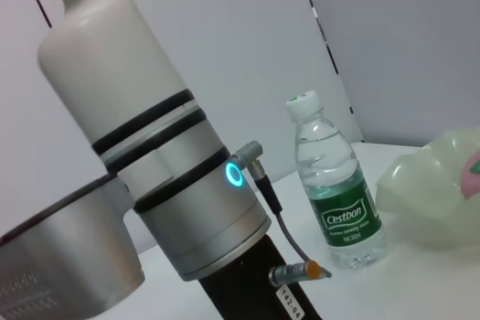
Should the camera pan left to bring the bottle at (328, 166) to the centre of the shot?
no
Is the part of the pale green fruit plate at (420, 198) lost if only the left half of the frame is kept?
yes
